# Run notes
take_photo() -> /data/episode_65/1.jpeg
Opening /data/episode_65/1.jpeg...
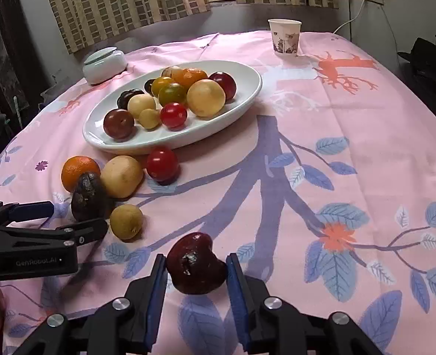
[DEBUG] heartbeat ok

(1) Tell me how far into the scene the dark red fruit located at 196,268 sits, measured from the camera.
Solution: around 10.5 cm
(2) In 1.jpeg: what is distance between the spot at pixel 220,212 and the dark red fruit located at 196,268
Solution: around 7.7 cm
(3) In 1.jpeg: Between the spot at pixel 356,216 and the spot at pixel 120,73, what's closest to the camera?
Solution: the spot at pixel 356,216
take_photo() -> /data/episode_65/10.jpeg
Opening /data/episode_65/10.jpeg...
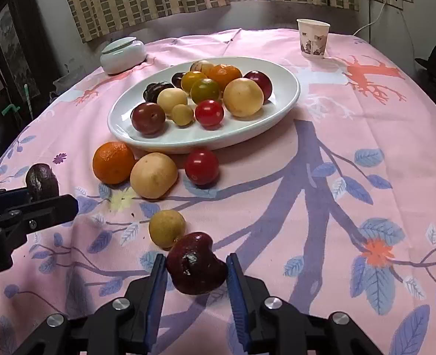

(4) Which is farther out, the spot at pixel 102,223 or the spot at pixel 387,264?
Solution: the spot at pixel 102,223
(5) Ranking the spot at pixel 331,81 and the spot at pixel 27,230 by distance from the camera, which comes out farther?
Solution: the spot at pixel 331,81
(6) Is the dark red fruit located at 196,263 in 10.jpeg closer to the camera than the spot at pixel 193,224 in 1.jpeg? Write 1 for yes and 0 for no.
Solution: 1
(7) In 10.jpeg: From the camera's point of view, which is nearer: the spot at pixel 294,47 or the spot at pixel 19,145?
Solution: the spot at pixel 19,145
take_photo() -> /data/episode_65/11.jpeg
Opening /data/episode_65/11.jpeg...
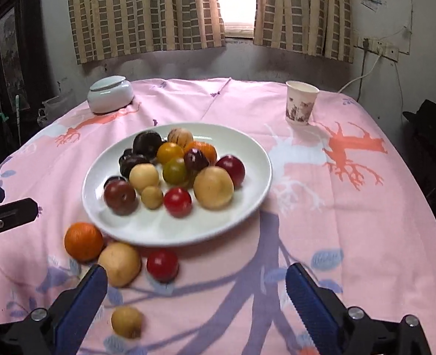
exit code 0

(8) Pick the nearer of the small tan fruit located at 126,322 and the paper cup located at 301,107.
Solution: the small tan fruit
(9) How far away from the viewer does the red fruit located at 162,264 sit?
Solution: around 19.2 cm
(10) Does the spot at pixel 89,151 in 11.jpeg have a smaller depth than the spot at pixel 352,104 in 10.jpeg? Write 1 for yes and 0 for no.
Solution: 0
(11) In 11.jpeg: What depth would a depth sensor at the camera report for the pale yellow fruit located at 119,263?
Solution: around 18.7 cm
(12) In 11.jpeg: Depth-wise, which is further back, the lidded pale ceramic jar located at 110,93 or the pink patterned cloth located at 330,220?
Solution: the lidded pale ceramic jar
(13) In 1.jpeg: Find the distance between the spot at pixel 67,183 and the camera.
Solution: around 20.0 cm
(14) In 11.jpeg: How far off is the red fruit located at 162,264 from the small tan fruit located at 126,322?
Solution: around 6.3 cm
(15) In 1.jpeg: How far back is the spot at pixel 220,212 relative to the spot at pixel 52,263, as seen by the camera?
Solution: around 7.6 cm
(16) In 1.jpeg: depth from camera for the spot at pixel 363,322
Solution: around 9.4 cm
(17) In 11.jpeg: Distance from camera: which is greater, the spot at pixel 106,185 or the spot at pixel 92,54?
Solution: the spot at pixel 92,54
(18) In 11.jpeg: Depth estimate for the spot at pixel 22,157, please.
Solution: around 39.9 cm
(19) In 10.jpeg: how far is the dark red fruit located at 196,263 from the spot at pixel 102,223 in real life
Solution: around 12.7 cm
